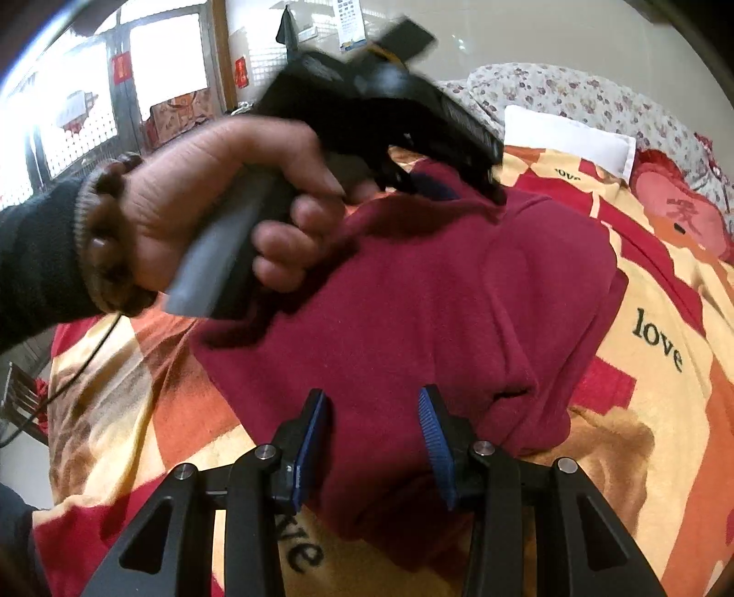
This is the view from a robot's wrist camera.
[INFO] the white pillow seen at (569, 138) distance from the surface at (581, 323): 75.1 cm.
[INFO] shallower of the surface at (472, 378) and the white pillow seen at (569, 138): The surface at (472, 378).
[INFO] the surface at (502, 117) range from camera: 62.8 cm.
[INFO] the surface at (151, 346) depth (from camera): 19.1 cm.
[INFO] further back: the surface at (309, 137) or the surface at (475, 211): The surface at (475, 211).
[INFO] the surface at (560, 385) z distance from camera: 11.5 cm.
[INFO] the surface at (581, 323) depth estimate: 12.1 cm.
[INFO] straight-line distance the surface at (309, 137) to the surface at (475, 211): 13.0 cm.
